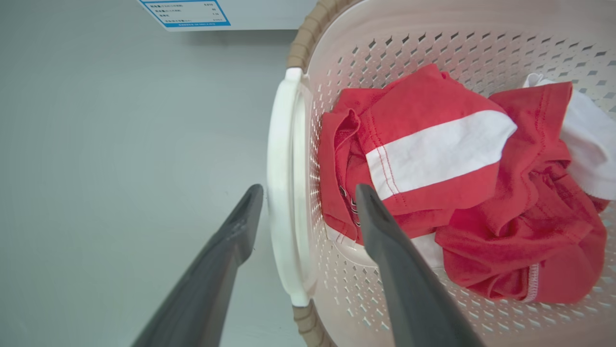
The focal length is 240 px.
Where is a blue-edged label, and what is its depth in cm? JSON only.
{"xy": [189, 12], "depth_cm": 23.3}
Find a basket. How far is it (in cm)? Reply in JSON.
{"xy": [494, 40], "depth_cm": 16.8}
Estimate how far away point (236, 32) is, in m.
0.288
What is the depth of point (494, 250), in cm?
18.1
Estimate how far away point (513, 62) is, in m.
0.188
